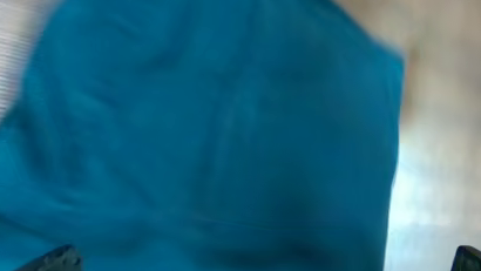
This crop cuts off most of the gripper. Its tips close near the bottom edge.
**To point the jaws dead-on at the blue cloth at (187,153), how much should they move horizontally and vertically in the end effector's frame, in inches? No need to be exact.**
Left 2 inches, down 2 inches.

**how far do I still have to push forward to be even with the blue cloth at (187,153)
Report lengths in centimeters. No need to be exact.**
14 centimeters.

